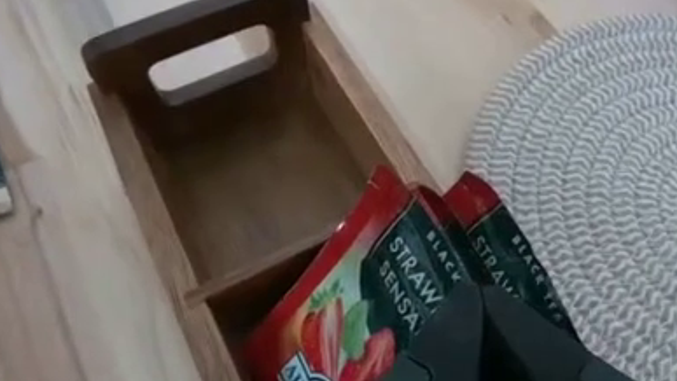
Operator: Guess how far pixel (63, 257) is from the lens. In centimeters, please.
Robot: 21.6cm
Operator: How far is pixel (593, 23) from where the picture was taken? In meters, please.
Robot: 0.243m
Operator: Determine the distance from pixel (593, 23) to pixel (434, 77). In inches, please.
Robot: 3.0in
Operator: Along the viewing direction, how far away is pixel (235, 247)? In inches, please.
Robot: 8.1in
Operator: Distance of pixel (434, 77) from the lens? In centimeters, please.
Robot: 24.5cm
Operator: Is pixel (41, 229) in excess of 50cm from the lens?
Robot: no
